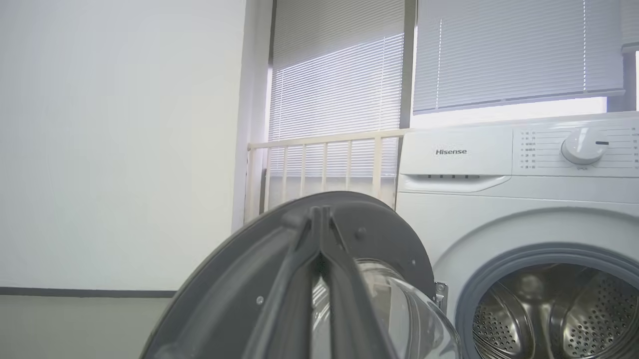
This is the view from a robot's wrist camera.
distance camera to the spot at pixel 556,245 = 39.9 centimeters
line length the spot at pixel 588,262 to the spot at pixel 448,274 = 22.0 centimeters
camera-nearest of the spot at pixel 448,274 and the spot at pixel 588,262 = the spot at pixel 588,262
